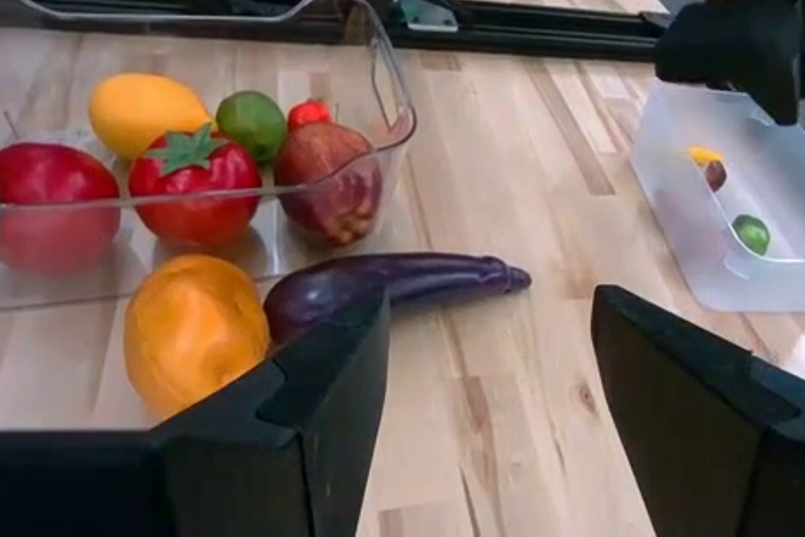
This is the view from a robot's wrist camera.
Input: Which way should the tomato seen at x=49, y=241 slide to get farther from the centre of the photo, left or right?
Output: left
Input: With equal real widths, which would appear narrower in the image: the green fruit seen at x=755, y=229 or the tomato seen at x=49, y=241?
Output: the green fruit
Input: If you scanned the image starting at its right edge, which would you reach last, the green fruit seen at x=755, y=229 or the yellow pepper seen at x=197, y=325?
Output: the yellow pepper
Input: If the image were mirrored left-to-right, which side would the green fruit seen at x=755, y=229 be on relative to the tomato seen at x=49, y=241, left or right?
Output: left
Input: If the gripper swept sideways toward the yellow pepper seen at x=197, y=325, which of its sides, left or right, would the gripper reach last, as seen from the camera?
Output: left
